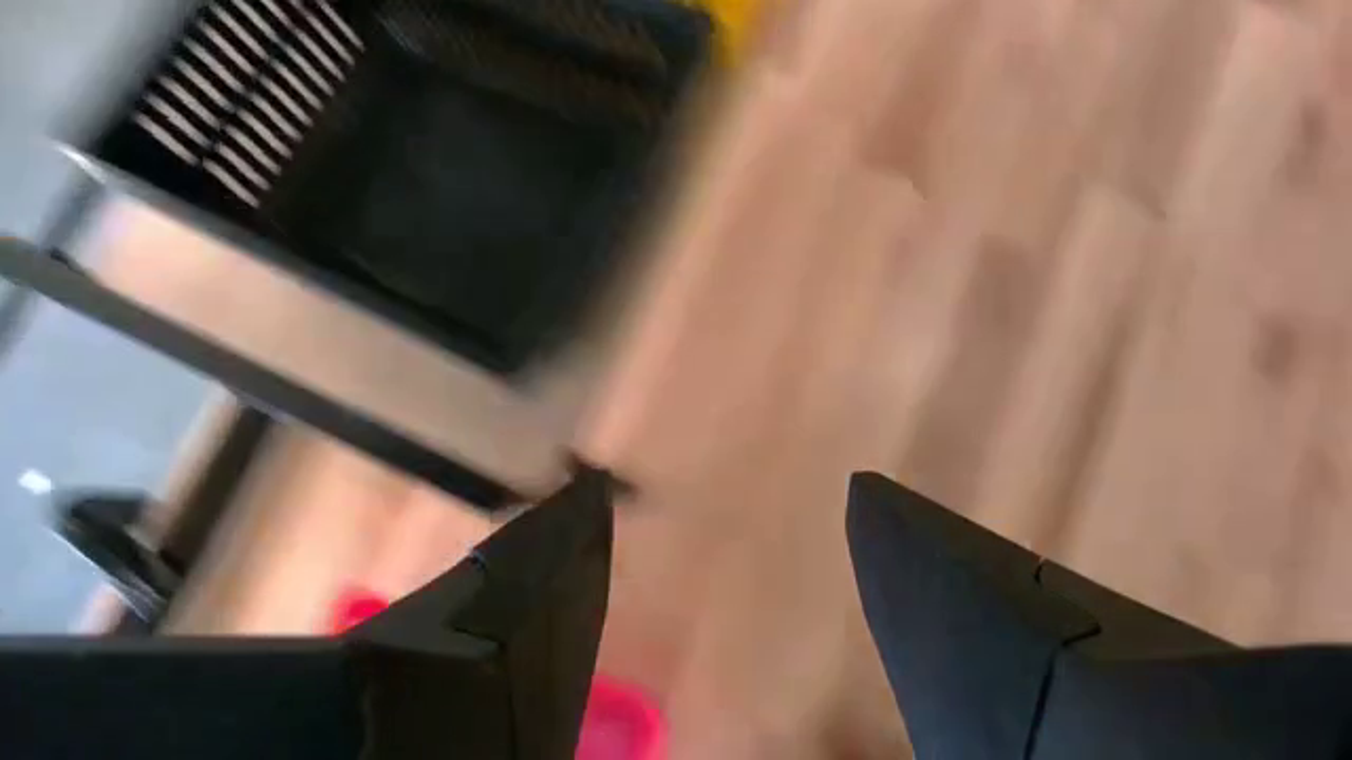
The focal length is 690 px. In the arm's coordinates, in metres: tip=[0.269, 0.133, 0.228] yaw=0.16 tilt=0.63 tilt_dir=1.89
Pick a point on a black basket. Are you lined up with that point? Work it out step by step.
Black basket: pixel (415, 136)
Where the gripper would land if lowered vertically: (757, 555)
Error right in the picture ≈ -0.112 m
Error up in the picture ≈ 0.135 m
Picture right, in the arm's axes = (cos(yaw), sin(yaw)) = (cos(0.16), sin(0.16)) = (0.987, 0.159)
Picture up, in the arm's axes = (-sin(yaw), cos(yaw)) = (-0.159, 0.987)
Move = error right × picture right + error up × picture up = -0.112 × (0.987, 0.159) + 0.135 × (-0.159, 0.987) = (-0.132, 0.115) m
Goal = tip + move = (0.269, 0.133) + (-0.132, 0.115) = (0.137, 0.248) m
Distance to move = √((-0.132)² + 0.115²) = 0.175 m
Lined up (within 0.02 m)? 0.175 ≥ 0.02, so no
